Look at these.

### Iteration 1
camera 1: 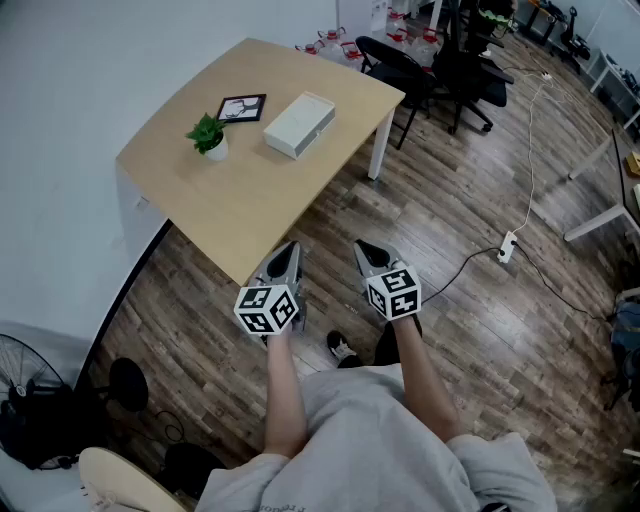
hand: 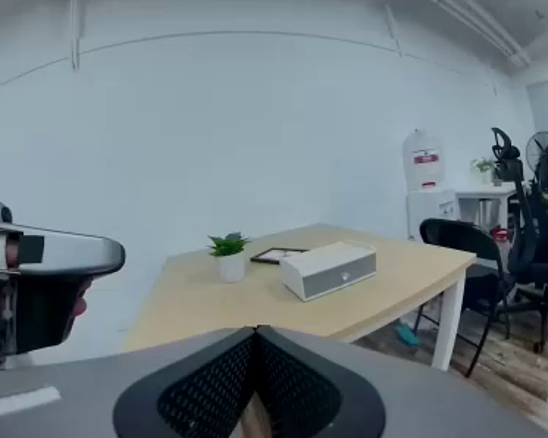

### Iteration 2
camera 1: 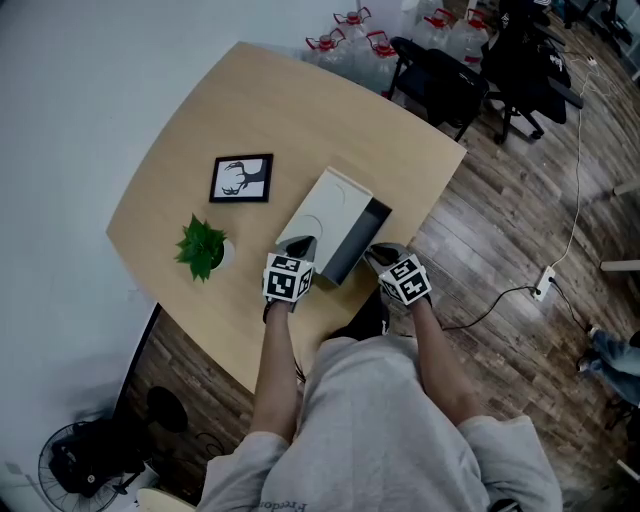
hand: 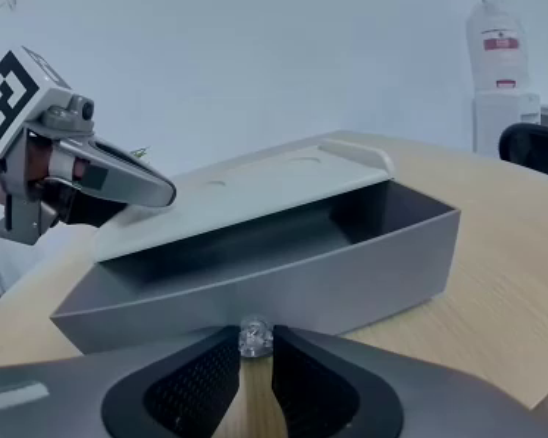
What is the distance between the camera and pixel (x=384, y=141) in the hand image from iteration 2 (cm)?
56.5 centimeters
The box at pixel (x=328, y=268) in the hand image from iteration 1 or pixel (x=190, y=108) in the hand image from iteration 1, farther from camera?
Pixel (x=190, y=108) in the hand image from iteration 1
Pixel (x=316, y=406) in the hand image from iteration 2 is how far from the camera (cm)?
6.7 centimeters
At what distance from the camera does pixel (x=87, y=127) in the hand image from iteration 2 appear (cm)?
16.5 centimeters
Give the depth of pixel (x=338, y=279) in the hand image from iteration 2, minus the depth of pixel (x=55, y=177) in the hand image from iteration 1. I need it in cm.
-84.9 centimeters
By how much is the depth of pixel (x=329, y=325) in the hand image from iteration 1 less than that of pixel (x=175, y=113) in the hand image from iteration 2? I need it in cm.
42.4 centimeters
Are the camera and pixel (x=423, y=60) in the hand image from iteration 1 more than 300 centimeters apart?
No
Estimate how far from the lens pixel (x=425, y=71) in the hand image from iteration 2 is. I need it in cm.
88.5 centimeters
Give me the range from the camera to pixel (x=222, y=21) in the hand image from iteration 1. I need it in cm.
119.8 centimeters
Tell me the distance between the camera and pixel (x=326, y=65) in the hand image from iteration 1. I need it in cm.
146.0 centimeters
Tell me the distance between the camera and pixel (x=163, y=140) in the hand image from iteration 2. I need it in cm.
88.0 centimeters
